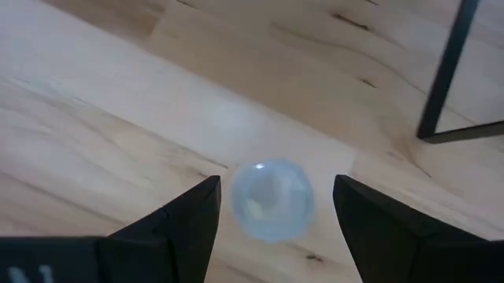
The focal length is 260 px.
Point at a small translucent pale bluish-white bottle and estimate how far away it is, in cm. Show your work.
Location: (272, 196)
Edge pixels: (264, 160), (279, 240)
Apparent size = sqrt((279 - 264)^2 + (240 - 160)^2) = 81 px
Physical size ≈ 4.9 cm
Distance from the camera = focal length * physical size / apparent size = 260 * 4.9 / 81 = 15.7 cm
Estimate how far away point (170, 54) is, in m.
0.158
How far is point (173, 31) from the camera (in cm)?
16.0
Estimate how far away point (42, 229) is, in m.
0.141
